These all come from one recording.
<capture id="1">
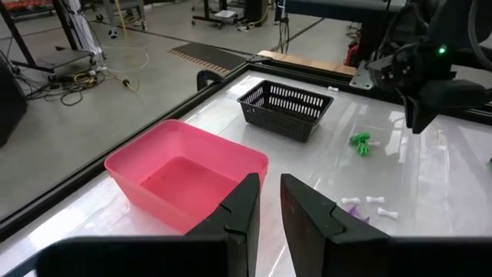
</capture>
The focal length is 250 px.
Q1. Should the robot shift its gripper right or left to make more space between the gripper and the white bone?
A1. left

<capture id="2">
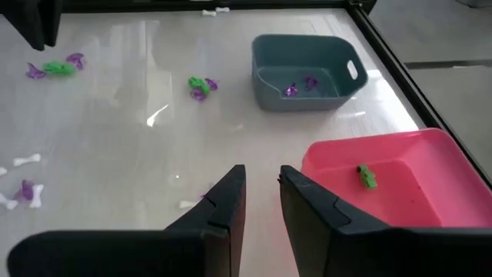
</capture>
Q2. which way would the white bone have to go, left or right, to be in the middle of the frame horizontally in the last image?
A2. right

